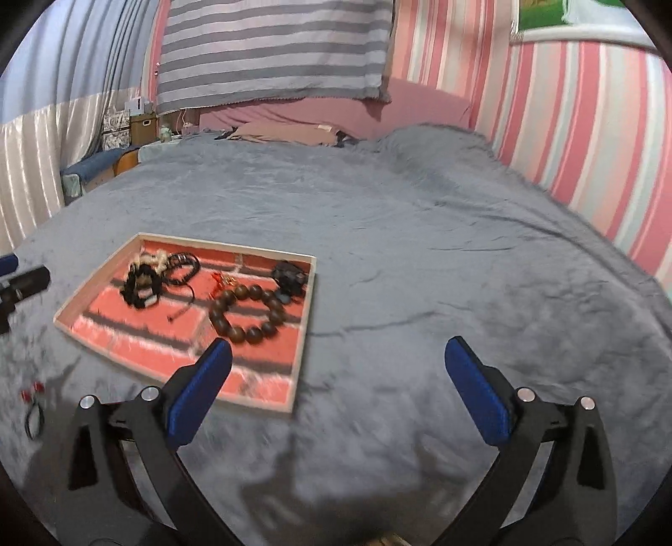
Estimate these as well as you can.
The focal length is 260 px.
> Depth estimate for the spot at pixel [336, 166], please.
~99.5 cm.
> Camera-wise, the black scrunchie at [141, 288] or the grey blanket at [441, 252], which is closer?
The black scrunchie.
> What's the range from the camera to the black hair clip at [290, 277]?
~32.4 cm.
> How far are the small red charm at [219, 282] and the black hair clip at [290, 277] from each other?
~11.0 cm.
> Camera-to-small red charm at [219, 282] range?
~34.1 cm.
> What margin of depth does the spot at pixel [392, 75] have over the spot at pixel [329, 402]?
~125.3 cm.
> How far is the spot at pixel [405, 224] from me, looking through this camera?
~60.4 cm.
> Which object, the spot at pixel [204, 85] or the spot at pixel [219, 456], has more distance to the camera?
The spot at pixel [204, 85].
